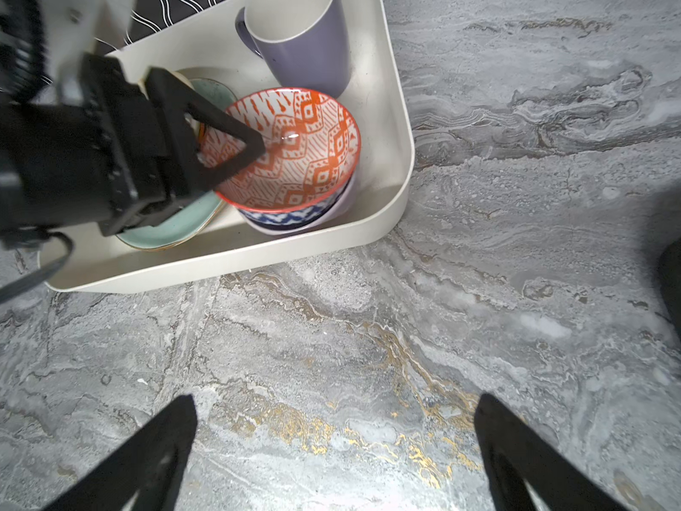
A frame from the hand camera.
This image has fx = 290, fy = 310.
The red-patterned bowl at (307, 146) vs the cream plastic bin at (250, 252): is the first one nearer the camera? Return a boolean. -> False
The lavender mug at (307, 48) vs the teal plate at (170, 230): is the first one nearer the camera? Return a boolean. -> True
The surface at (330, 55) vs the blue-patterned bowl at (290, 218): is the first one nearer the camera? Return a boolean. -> False
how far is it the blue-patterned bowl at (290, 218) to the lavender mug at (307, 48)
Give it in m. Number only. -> 0.142
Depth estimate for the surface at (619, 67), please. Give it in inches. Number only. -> 9.8
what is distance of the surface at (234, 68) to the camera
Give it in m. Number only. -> 0.357
